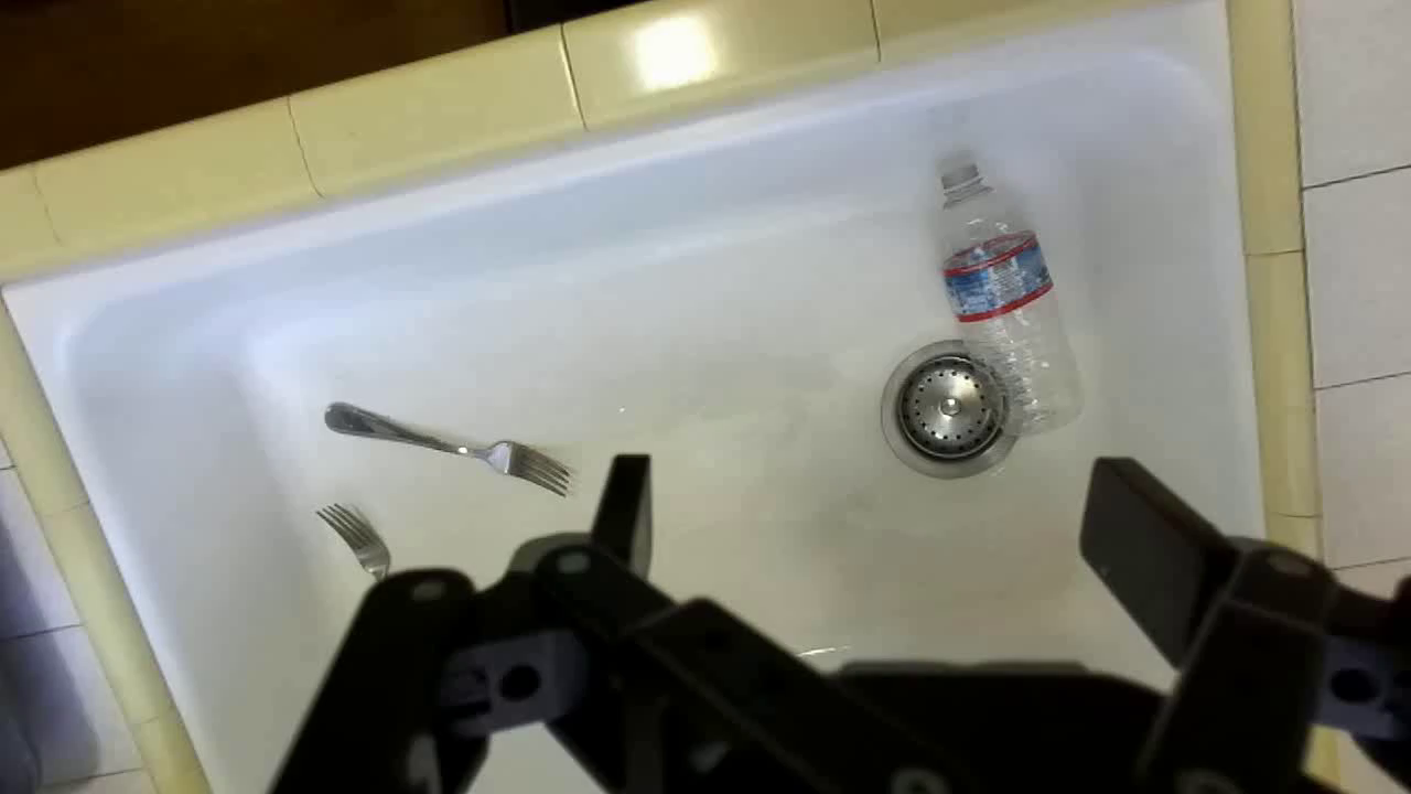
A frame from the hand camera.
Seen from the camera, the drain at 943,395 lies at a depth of 63 cm.
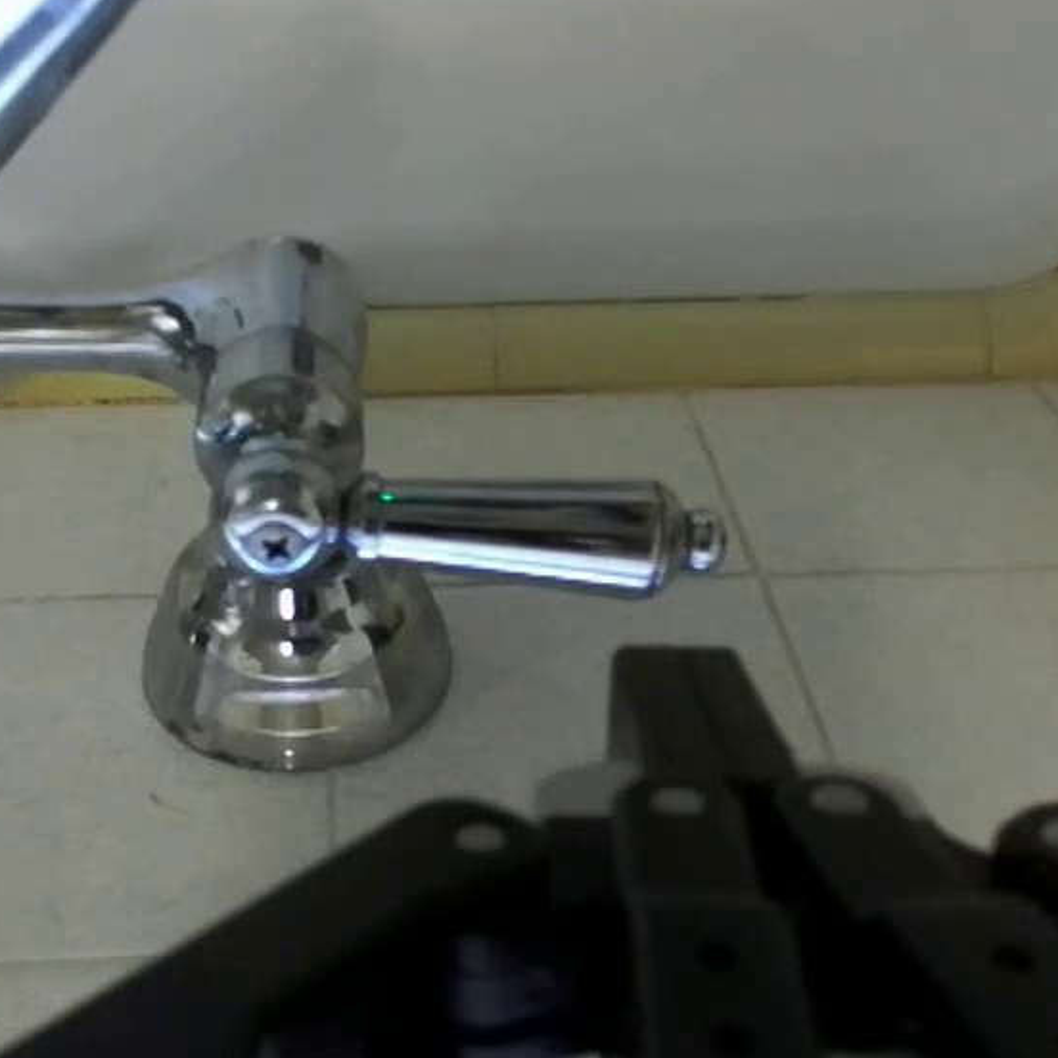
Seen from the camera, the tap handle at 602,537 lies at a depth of 22 cm.
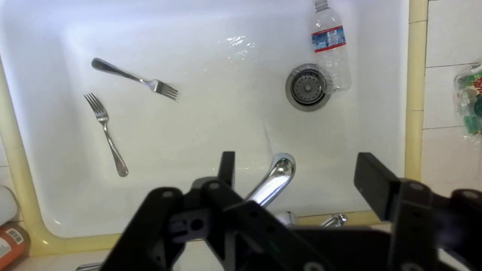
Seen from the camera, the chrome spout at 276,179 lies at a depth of 31 cm.
